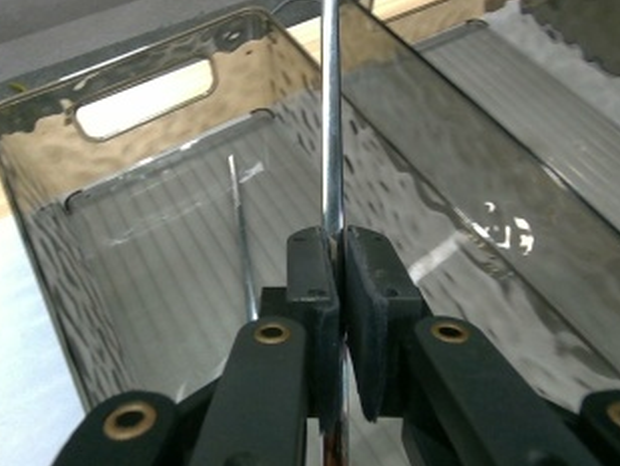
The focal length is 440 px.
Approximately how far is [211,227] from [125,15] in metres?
1.550

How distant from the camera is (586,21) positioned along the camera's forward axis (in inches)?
11.52

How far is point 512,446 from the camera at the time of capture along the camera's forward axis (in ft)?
0.156

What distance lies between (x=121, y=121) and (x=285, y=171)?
0.338ft

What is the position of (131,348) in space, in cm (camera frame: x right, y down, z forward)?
(-9.2, 5.9, 21.9)

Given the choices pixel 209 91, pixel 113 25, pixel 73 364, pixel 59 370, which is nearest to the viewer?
pixel 73 364

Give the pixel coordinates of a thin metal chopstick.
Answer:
(332,113)

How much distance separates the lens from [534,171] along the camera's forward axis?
19.3cm

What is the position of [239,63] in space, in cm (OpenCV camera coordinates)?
(-4.3, -10.4, 26.5)

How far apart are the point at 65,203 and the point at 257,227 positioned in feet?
0.397

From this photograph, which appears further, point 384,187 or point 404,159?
point 384,187

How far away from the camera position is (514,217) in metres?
0.216

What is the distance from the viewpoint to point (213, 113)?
287 mm

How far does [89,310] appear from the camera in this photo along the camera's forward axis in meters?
0.195

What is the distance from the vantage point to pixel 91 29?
4.703ft

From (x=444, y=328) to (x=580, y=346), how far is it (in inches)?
4.36

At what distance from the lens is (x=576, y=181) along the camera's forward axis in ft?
0.919
